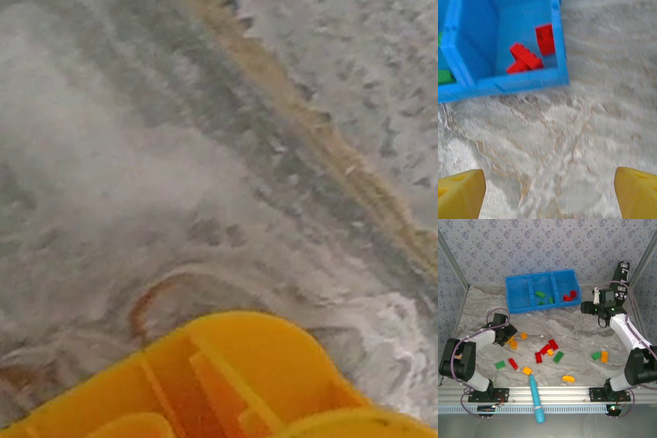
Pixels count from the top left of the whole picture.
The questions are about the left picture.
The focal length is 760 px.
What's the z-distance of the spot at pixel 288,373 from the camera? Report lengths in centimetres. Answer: 9 centimetres
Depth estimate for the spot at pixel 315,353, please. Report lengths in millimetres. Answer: 94 millimetres
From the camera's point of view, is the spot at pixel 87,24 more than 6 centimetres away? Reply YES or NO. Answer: YES
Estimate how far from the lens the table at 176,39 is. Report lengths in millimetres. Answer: 92 millimetres
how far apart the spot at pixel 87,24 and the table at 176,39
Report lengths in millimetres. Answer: 11 millimetres
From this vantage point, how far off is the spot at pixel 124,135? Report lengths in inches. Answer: 4 inches
